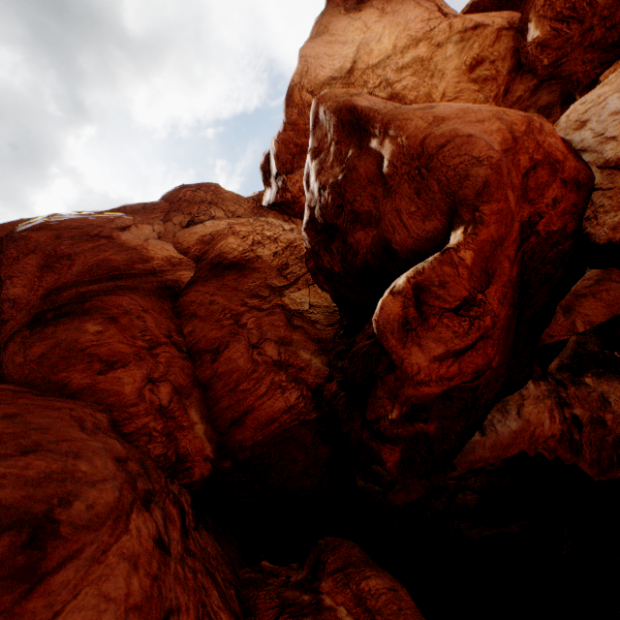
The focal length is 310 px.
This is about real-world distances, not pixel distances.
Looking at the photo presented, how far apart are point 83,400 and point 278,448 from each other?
8.15m

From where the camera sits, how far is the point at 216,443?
47.9ft

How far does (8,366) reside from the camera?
41.9ft

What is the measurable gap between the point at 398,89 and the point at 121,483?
2503cm

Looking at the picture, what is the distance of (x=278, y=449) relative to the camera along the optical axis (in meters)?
14.2

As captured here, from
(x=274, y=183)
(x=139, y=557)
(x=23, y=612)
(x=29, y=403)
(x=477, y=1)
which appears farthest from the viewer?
(x=477, y=1)

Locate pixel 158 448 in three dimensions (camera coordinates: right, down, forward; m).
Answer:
(-6.05, 5.51, 12.37)

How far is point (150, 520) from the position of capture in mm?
8734

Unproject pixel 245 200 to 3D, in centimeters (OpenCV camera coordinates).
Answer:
(-614, -1048, 2955)

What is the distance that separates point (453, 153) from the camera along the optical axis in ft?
25.2

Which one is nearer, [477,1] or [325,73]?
[325,73]

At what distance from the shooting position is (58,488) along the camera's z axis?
25.5ft

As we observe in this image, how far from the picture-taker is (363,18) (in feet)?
69.3

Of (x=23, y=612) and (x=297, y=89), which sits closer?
(x=23, y=612)

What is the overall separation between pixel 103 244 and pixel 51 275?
2845 millimetres

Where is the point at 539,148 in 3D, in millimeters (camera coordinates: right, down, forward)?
(6617, -4658, 8953)

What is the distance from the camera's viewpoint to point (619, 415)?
10836 millimetres

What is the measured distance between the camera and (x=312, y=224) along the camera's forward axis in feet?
42.2

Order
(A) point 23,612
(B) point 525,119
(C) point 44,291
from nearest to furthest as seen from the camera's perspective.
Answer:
1. (A) point 23,612
2. (B) point 525,119
3. (C) point 44,291

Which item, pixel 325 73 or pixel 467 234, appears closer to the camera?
pixel 467 234

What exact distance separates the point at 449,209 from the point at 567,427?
944 centimetres

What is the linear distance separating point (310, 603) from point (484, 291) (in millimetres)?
11579

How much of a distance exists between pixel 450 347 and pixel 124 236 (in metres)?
18.8
